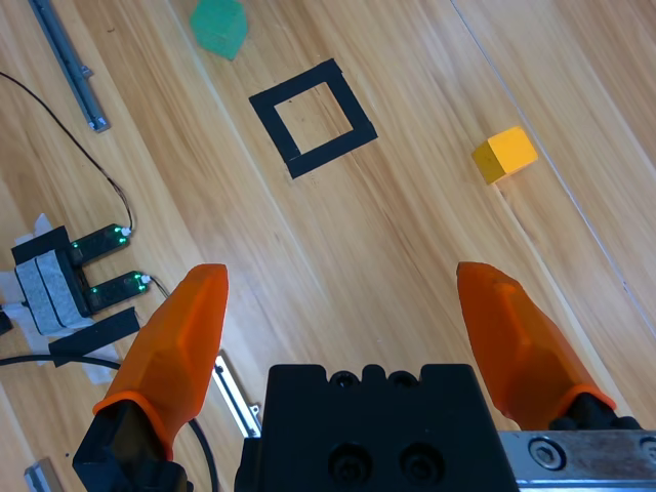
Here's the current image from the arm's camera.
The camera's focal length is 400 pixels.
### Between the yellow cube at (506, 153) and the black tape square, which one has the shorter length in reality?
1: the yellow cube
2: the black tape square
1: the yellow cube

### To get to the yellow cube at (506, 153), does the green cube at (219, 26) need to travel up or down in the frame?
1: up
2: down
2: down

### Judging by the photo, is the yellow cube at (506, 153) more to the left or more to the right than the green cube at (219, 26)?
1: left
2: right
2: right

### To get the green cube at (219, 26) over to the black tape square, would it have to go right or left in the image?
1: right
2: left
1: right

### In the displayed image, does the yellow cube at (506, 153) lie down or up relative to the black tape square?
1: down
2: up
1: down

